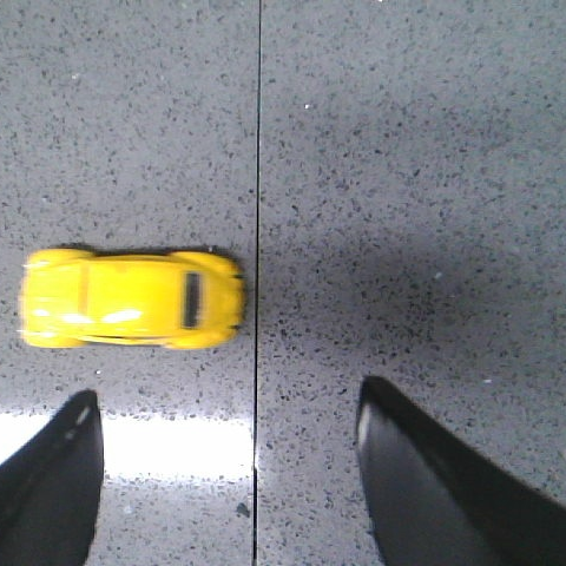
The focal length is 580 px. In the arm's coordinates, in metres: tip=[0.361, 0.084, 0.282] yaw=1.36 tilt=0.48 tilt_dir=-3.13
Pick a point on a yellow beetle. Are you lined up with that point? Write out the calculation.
Yellow beetle: at (179, 300)
Spot straight below the gripper: (276, 370)
Gap right in the picture ≈ -0.042 m
Gap up in the picture ≈ 0.035 m
Picture right, in the arm's axes = (cos(yaw), sin(yaw)) = (cos(1.36), sin(1.36)) = (0.209, 0.978)
Picture up, in the arm's axes = (-sin(yaw), cos(yaw)) = (-0.978, 0.209)
Move = gap right · picture right + gap up · picture up = -0.042 · (0.209, 0.978) + 0.035 · (-0.978, 0.209) = (-0.043, -0.034) m
Target = tip + move = (0.361, 0.084) + (-0.043, -0.034) = (0.318, 0.050) m
Distance to move = √((-0.043)² + (-0.034)²) = 0.055 m
Lined up (within 0.02 m)? 0.055 ≥ 0.02, so no
